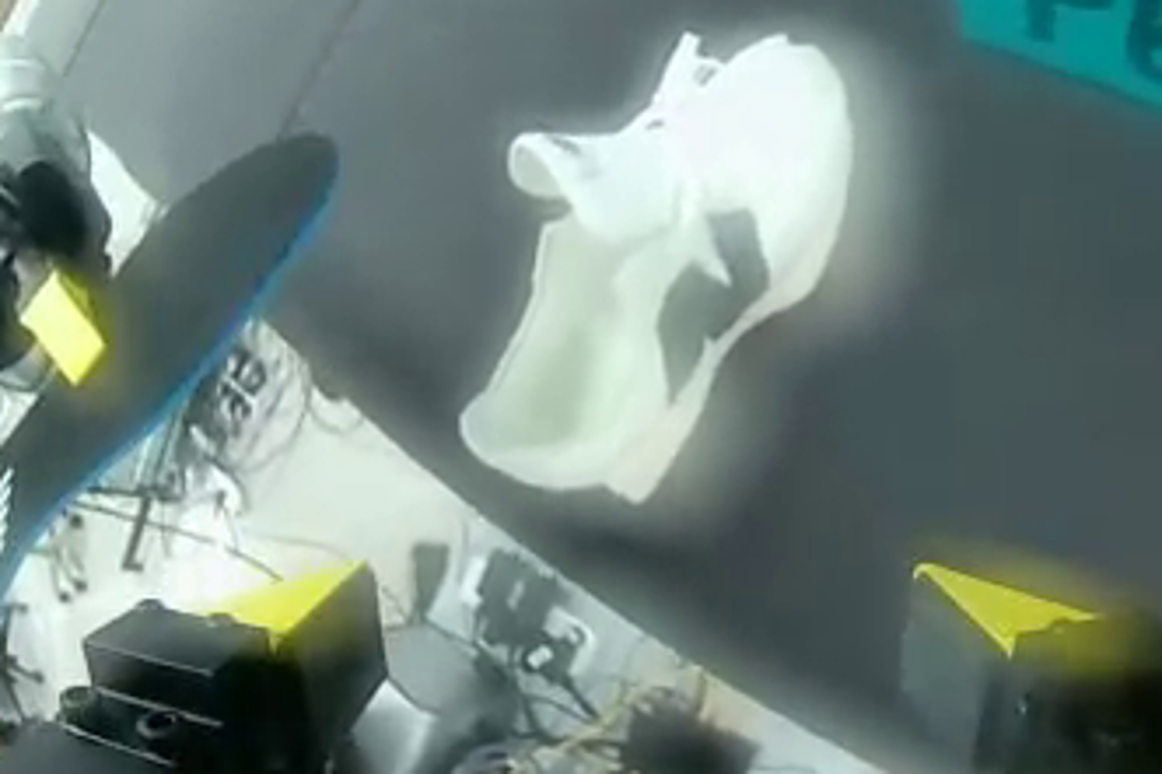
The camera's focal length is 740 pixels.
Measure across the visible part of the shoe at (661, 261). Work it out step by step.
Actual span ~ 25.2 cm
Opposite edges: (622, 494), (699, 45)
Apparent span = sqrt((699 - 622)**2 + (494 - 45)**2) = 456 px
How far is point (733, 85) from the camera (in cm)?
39.0
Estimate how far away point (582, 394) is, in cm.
37.8
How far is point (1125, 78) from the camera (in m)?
0.338
